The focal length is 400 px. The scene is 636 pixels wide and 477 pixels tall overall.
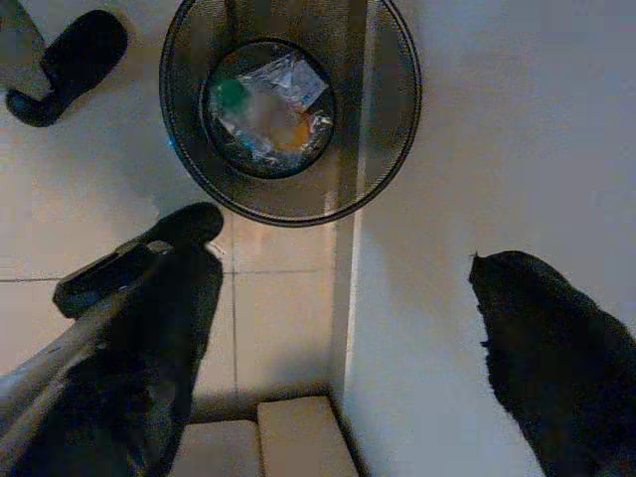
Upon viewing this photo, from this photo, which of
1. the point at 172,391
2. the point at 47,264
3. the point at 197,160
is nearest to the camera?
the point at 172,391

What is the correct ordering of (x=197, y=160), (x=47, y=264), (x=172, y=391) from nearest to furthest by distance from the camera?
(x=172, y=391) < (x=197, y=160) < (x=47, y=264)

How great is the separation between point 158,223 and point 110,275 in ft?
1.22

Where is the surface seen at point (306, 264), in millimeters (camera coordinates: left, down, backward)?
(24, 64, -832)

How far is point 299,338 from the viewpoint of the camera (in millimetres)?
908

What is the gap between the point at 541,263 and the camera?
8.4 cm

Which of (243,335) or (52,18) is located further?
(243,335)

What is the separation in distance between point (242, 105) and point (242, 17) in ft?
0.40

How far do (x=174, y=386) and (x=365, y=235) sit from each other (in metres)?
0.59

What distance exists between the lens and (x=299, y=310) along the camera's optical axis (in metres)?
0.88

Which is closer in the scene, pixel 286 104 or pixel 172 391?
pixel 172 391

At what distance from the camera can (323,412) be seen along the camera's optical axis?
0.87 m

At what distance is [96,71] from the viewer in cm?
57.9

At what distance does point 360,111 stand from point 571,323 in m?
0.54

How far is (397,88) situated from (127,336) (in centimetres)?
45.3

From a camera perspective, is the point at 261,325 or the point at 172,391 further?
the point at 261,325

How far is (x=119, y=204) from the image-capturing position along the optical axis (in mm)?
692

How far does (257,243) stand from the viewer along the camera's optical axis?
803 millimetres

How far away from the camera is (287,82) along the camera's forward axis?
0.59 metres

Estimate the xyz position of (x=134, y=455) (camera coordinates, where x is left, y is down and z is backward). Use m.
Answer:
(0.028, 0.033, -0.060)

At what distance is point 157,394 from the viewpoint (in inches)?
2.55

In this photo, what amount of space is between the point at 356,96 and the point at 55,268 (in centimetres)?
60.6

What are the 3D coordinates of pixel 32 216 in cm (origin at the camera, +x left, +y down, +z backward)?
(48.4, -3.0, -67.8)
